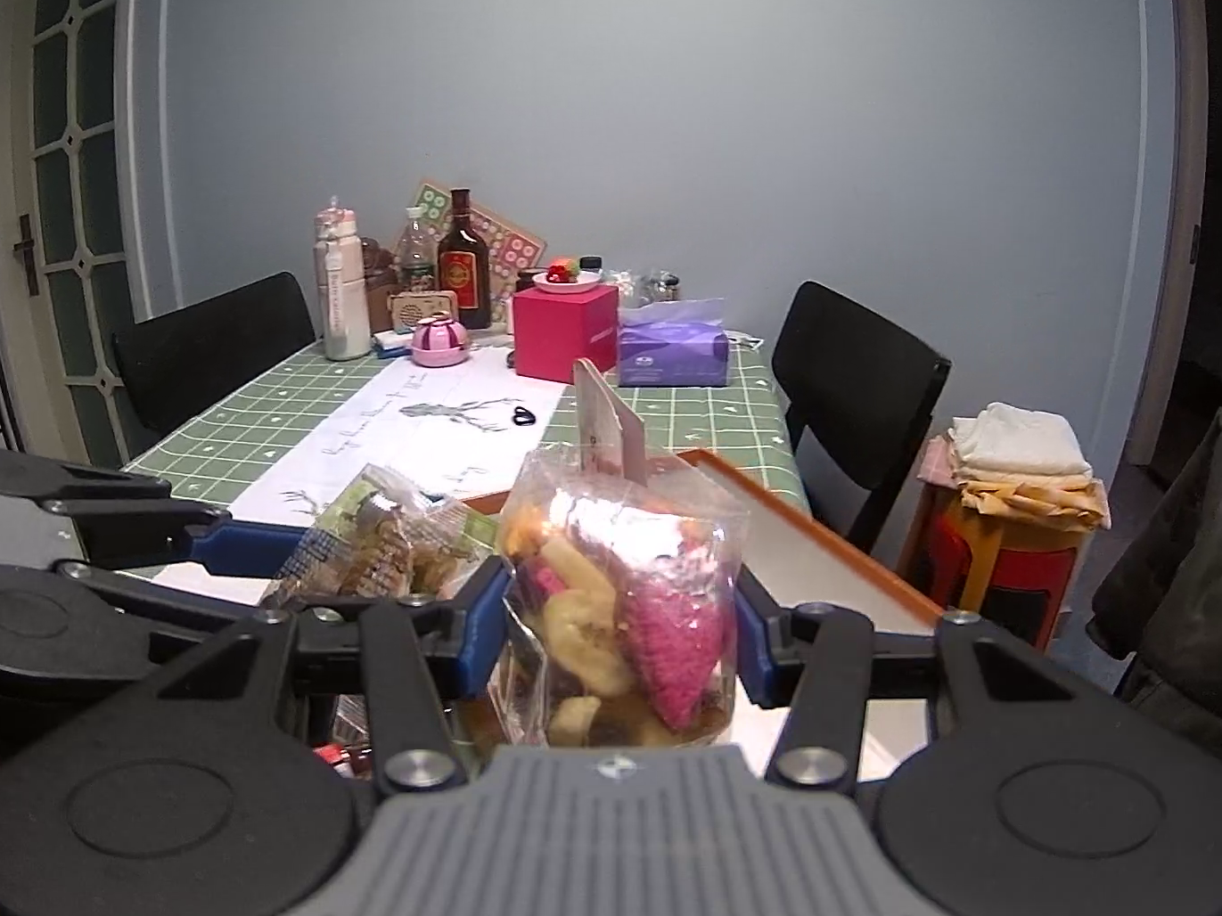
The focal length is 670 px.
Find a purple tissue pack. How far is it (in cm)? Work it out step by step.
Pixel: (660, 352)
Edges: (618, 345), (728, 344)
Size in pixels = √((728 − 618)² + (345 − 344)²) = 110 px
Real size ≈ 14.6 cm
Depth = focal length × real size ÷ size in pixels = 670 × 14.6 ÷ 110 = 88.9 cm
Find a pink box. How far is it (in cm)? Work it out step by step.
Pixel: (556, 328)
Edges: (565, 294), (568, 381)
Size in pixels = √((568 − 565)² + (381 − 294)²) = 87 px
Real size ≈ 12.1 cm
Depth = focal length × real size ÷ size in pixels = 670 × 12.1 ÷ 87 = 93.2 cm
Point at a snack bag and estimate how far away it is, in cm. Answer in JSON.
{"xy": [620, 650], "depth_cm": 12.1}
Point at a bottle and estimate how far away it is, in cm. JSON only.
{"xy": [339, 259], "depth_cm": 95.4}
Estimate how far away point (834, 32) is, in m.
0.962
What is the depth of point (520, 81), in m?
1.051
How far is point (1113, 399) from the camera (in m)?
1.141
